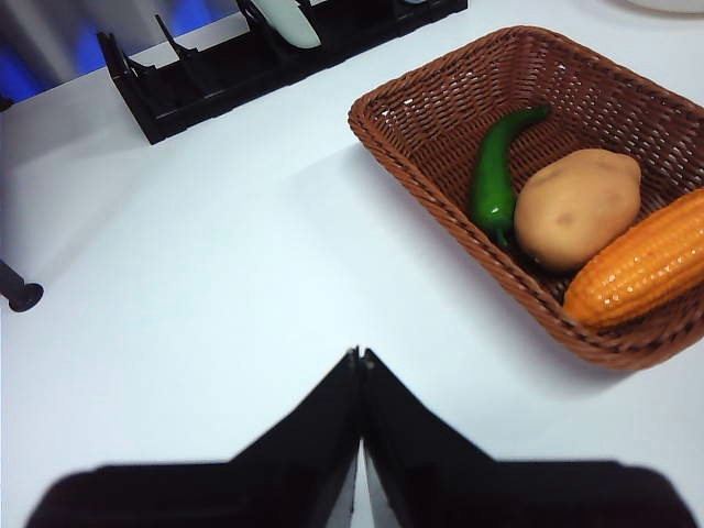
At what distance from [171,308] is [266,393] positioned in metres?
0.116

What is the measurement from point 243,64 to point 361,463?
1.517 feet

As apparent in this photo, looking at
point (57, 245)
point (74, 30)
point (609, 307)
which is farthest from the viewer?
point (74, 30)

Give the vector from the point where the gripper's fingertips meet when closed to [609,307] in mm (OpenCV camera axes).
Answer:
(136, -4, 141)

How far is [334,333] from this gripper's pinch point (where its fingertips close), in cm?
22.5

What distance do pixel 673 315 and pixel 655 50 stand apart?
35.6 cm

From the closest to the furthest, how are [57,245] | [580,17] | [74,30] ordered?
[57,245]
[580,17]
[74,30]

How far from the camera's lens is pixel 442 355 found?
331mm

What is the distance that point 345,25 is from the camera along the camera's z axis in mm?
592

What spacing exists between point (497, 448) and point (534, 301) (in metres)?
0.089

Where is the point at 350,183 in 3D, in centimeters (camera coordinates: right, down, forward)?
(-0.9, -7.4, 45.1)

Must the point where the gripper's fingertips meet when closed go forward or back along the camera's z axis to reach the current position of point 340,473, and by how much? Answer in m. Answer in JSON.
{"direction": "back", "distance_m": 0.038}

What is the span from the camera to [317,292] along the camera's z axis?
1.248ft

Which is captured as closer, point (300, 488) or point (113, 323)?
point (300, 488)

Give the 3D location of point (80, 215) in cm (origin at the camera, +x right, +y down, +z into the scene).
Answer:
(-26.9, -4.8, 48.3)

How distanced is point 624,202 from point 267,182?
0.301 metres

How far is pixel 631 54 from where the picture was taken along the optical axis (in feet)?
1.639

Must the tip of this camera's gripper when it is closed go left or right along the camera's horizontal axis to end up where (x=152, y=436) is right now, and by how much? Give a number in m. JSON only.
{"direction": "left", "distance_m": 0.136}

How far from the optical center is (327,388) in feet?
0.343

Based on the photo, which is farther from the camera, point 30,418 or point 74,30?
point 74,30

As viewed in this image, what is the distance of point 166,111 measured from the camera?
533mm

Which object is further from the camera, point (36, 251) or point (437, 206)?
point (36, 251)

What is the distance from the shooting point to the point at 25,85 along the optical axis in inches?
25.76

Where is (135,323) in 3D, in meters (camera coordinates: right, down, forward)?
(-0.174, 0.046, 0.390)

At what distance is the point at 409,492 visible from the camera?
7.0cm

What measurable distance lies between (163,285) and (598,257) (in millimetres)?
323

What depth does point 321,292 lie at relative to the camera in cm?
38.0
